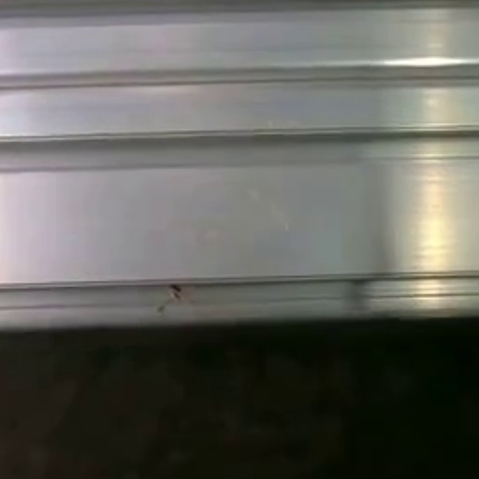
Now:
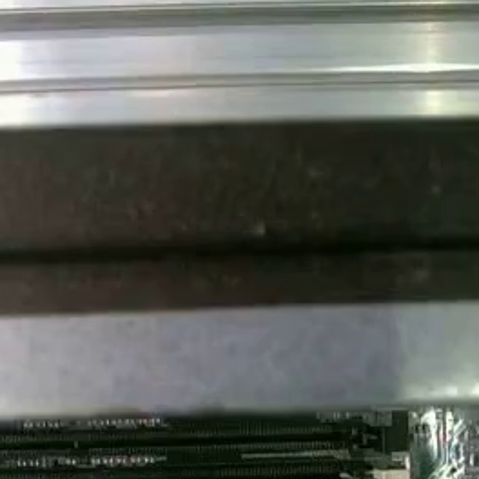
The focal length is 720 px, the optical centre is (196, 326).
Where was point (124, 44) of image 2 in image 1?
[100, 31]
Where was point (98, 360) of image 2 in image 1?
out of view
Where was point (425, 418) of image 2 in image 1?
hidden
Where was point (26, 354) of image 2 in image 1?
out of view
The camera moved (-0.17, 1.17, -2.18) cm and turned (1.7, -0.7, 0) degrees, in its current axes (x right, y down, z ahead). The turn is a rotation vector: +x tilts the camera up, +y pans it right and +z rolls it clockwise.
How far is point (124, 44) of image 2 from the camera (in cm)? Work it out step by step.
Same point in image 1: (100, 31)
Lens distortion: small
Without the rotation = (100, 31) rotated by (-1.7, 0.7, 0) degrees = (110, 56)
Parallax in x = 110 - 124 = -14 px
Pixels from centre = 110 - 196 = -86 px
Depth = (focal length * move right - pixels from centre * move ahead) / parallax = (720 * (-0.17) - (-86) * (-2.18)) / (-14) = (-122.4 - 187.48) / (-14) = -309.88 / (-14) = 22.1 cm
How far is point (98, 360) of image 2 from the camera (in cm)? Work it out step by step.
Same point in image 1: out of view, so can't triangulate
Depth ≈ 4.6 cm
